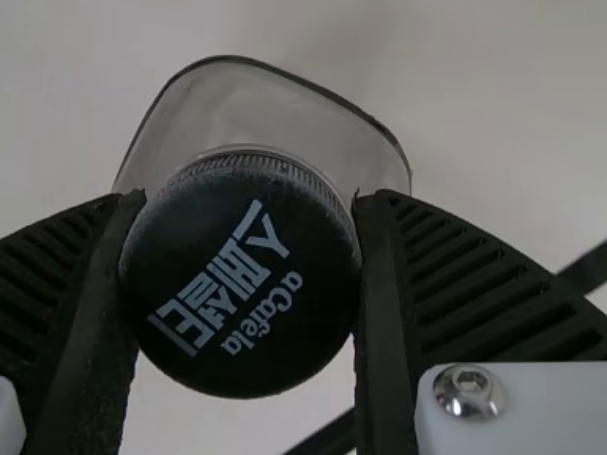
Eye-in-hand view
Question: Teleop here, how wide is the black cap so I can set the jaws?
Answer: ~3.7 centimetres

